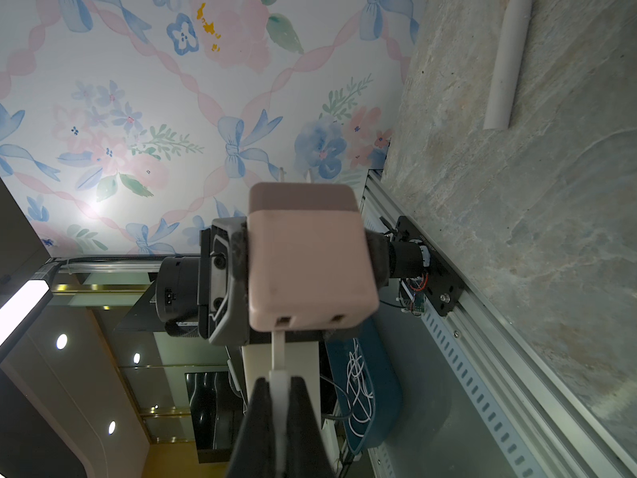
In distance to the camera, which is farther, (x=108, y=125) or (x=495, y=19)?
(x=108, y=125)

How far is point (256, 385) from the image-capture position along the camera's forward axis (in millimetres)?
86

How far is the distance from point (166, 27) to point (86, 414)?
9.649 feet

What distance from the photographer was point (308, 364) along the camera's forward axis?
0.506 feet

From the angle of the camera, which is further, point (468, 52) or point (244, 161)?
point (244, 161)

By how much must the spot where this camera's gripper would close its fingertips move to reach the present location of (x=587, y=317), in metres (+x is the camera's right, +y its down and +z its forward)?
(0.256, 0.017, 0.188)

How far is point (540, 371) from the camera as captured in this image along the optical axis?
1.059ft

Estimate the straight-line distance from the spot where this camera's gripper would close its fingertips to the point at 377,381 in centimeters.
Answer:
51.0

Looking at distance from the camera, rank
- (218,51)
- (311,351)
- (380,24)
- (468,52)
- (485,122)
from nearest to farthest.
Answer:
(311,351), (485,122), (468,52), (218,51), (380,24)

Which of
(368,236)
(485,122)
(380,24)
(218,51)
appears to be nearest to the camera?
(368,236)

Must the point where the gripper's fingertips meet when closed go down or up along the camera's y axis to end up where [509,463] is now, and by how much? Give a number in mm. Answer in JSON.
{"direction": "down", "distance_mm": 200}

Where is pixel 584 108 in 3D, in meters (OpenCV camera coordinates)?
(0.241, -0.112, 0.282)

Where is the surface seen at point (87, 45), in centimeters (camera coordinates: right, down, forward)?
(-45.2, -35.4, 46.7)

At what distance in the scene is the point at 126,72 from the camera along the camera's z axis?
503mm

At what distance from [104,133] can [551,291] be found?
31.67 inches

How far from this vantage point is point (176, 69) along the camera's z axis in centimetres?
52.5

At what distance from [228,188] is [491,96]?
0.553 meters

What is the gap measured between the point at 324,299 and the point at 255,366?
0.096m

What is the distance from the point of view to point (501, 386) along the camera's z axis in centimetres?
36.2

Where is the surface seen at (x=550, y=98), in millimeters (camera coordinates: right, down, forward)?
(234, -134, 310)

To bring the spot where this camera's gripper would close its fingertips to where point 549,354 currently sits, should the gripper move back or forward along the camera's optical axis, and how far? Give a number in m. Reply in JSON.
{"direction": "forward", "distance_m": 0.219}

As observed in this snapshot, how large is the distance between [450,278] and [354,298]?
412 millimetres

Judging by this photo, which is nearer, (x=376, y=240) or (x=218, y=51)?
(x=376, y=240)

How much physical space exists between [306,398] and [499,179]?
0.383 metres

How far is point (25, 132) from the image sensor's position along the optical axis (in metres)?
0.505

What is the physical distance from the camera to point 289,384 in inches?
3.41

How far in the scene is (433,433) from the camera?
0.490 m
